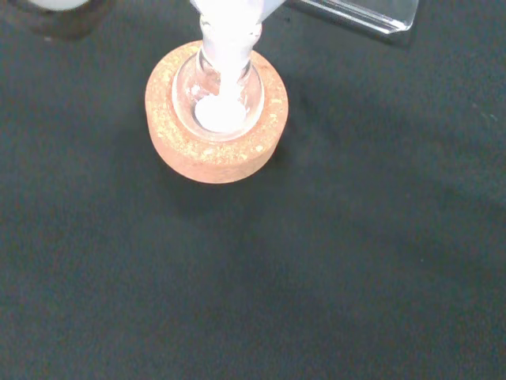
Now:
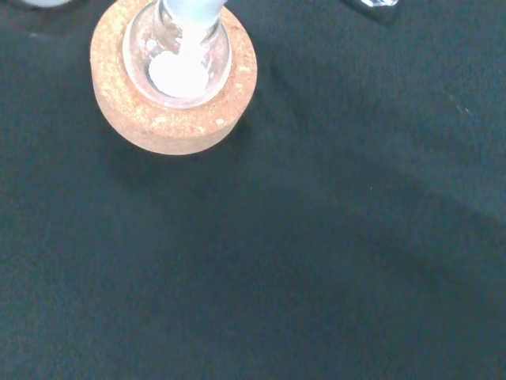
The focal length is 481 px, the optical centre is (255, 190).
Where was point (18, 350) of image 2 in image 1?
[103, 364]
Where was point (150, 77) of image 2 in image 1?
[196, 118]
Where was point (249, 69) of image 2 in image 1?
[280, 100]
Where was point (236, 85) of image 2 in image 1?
[270, 115]
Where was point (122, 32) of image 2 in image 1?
[169, 83]
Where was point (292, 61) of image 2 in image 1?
[320, 90]
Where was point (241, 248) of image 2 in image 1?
[290, 261]
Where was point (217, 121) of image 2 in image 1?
[257, 148]
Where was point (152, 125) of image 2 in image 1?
[202, 157]
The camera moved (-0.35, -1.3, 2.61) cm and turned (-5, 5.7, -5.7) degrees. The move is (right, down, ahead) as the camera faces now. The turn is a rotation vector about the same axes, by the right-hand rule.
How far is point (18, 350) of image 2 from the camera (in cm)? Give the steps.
In image 1: (103, 364)
Lens distortion: small
With the camera's turn undone = (103, 364) rotated by (5, -5.7, 5.7) degrees = (38, 305)
Parallax in y = 305 − 350 = -45 px
Pixels from centre = 305 − 190 = 115 px
Depth = (focal length × move down − pixels from centre × move ahead) ÷ parallax = (481 × (-1.3) − 115 × 2.61) ÷ (-45) = (-625.3 − 300.15) ÷ (-45) = -925.45 ÷ (-45) = 20.6 cm
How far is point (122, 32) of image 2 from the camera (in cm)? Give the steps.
In image 1: (169, 83)
Lens distortion: small
With the camera's turn undone = (169, 83) rotated by (5, -5.7, 5.7) degrees = (130, 24)
Parallax in x = 130 − 122 = 8 px, too small to triangulate
Depth by eye ≈ 22.2 cm
